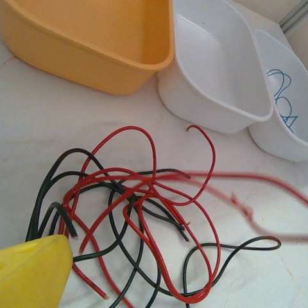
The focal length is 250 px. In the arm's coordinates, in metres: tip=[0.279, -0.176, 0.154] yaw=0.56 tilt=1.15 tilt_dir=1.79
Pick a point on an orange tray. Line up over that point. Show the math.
Orange tray: pixel (80, 51)
Where the gripper would land: (87, 283)
Error right in the picture ≈ -0.058 m
Error up in the picture ≈ 0.167 m
Picture right, in the arm's axes = (cos(yaw), sin(yaw)) = (cos(0.56), sin(0.56)) = (0.847, 0.531)
Picture up, in the arm's axes = (-sin(yaw), cos(yaw)) = (-0.531, 0.847)
Move = error right × picture right + error up × picture up = -0.058 × (0.847, 0.531) + 0.167 × (-0.531, 0.847) = (-0.138, 0.111) m
Target = tip + move = (0.279, -0.176) + (-0.138, 0.111) = (0.141, -0.065) m
Distance to move = √((-0.138)² + 0.111²) = 0.177 m
Lined up before moving (within 0.02 m)? 0.177 ≥ 0.02, so no
